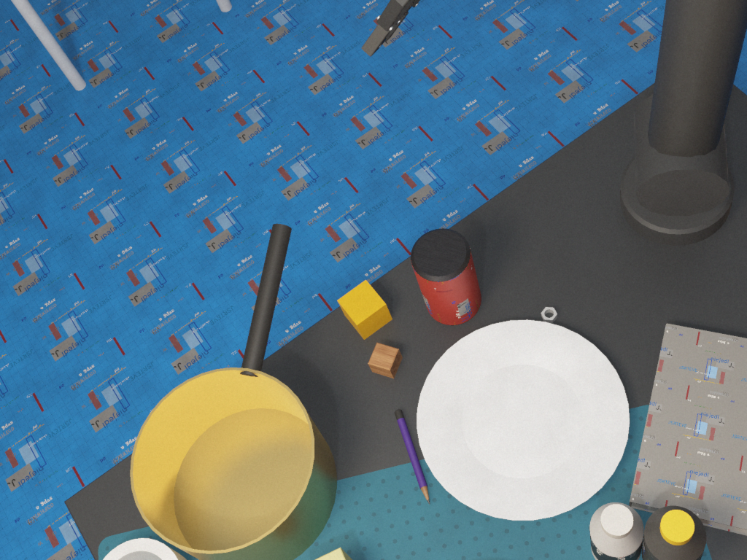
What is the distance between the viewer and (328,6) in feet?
7.725

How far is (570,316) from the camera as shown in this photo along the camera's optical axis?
1204mm

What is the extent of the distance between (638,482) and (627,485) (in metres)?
0.025

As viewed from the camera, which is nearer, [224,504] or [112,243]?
[224,504]

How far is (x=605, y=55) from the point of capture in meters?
2.145

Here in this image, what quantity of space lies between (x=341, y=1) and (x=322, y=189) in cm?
50.0

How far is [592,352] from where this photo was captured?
1160 mm

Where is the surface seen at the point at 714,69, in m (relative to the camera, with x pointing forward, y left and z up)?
(0.972, -0.318, 0.196)

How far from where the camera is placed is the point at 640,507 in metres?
1.088

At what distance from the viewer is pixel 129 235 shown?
217.1cm

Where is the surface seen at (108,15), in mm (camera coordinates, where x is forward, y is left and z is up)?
(2477, 629, 628)

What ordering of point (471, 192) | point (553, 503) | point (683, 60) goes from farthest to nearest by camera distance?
1. point (471, 192)
2. point (553, 503)
3. point (683, 60)

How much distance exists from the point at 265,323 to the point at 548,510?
0.361 meters

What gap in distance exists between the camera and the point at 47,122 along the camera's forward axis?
2.361 metres

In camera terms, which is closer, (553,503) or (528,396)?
(553,503)

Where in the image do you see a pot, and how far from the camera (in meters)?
(236,454), 1.202 meters

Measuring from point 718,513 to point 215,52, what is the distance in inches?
65.52

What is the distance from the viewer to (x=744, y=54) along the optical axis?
81.88 inches
